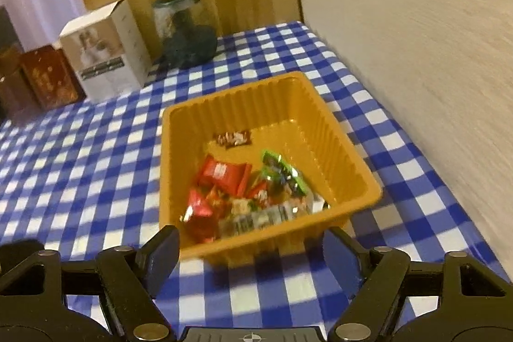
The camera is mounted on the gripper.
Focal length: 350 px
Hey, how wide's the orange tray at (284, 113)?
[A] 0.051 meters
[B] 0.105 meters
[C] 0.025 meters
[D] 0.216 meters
D
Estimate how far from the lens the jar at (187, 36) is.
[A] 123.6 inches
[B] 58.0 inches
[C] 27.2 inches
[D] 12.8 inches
C
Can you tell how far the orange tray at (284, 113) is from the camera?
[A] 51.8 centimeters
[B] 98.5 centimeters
A
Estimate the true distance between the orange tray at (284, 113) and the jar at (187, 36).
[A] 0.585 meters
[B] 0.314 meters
B
